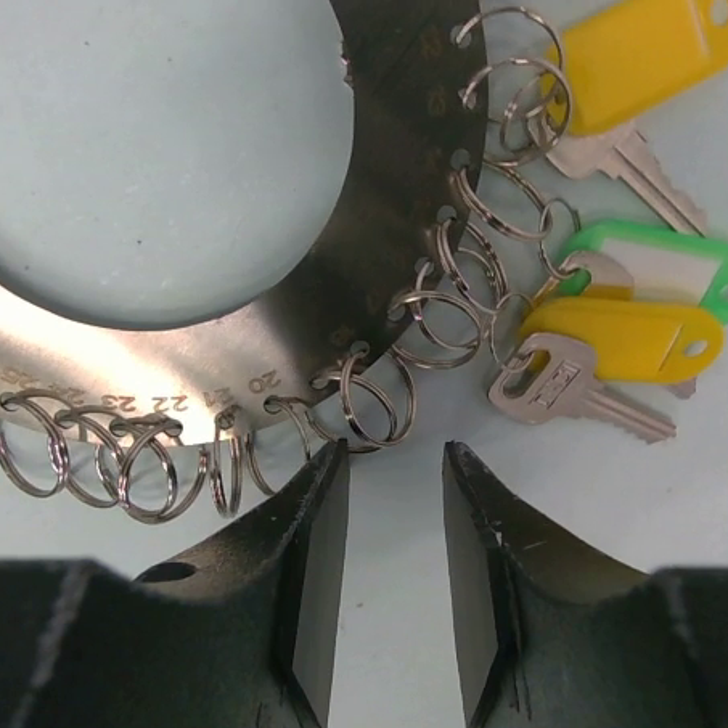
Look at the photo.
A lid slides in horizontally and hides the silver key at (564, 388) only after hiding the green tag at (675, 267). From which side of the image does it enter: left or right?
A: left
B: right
B
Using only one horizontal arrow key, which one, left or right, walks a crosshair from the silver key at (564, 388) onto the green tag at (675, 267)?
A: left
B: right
B
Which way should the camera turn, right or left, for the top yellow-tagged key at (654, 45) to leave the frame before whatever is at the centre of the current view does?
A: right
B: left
B
